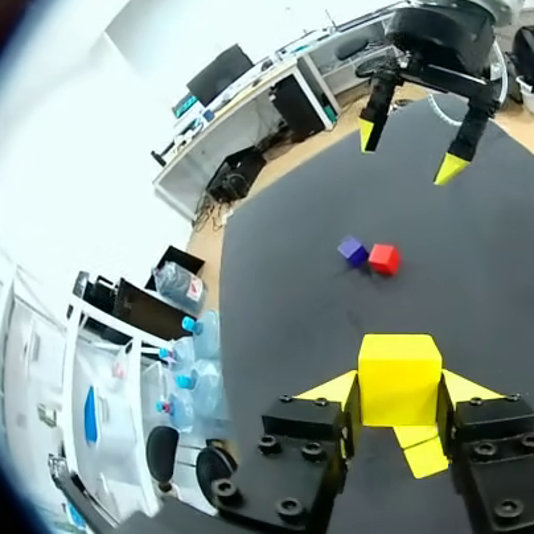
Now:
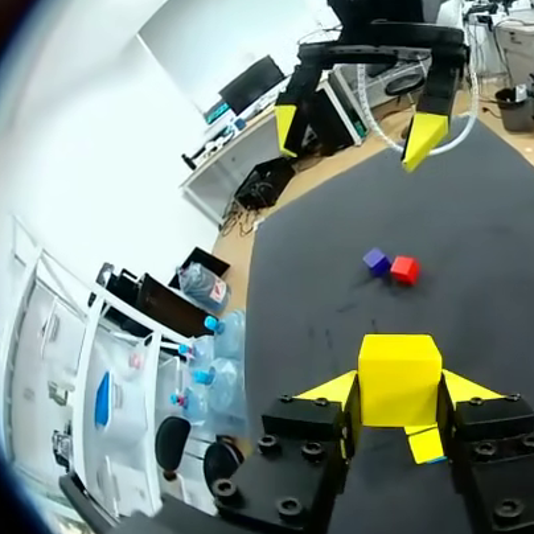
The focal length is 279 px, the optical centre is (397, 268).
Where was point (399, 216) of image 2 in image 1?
[375, 199]
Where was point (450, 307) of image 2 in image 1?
[436, 297]
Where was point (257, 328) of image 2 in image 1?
[231, 330]
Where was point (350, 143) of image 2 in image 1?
[321, 128]
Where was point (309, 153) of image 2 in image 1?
[280, 141]
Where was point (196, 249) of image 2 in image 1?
[170, 247]
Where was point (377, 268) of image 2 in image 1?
[354, 259]
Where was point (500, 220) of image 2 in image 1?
[485, 200]
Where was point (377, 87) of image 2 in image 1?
[347, 70]
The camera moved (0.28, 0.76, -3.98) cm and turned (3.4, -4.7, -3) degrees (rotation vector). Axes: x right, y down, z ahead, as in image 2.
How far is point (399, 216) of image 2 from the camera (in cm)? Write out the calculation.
In image 1: (375, 199)
Lens distortion: small
Without the rotation = (375, 199) rotated by (-3.4, 4.7, 3) degrees = (401, 216)
Disparity in x = 401 - 399 = 2 px, too small to triangulate
Depth ≈ 53.6 cm
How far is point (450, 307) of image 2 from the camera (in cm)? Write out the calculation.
In image 1: (436, 297)
Lens distortion: small
Without the rotation = (436, 297) rotated by (-3.4, 4.7, 3) degrees = (458, 317)
Disparity in y = 317 - 307 = 10 px
Pixels from centre = 317 - 268 = 49 px
Depth = (focal length · move down - pixels from centre · move ahead) / disparity = (279 · 0.76 - 49 · (-3.98)) / 10 = (212.04 - (-195.02)) / 10 = 407.06 / 10 = 40.7 cm
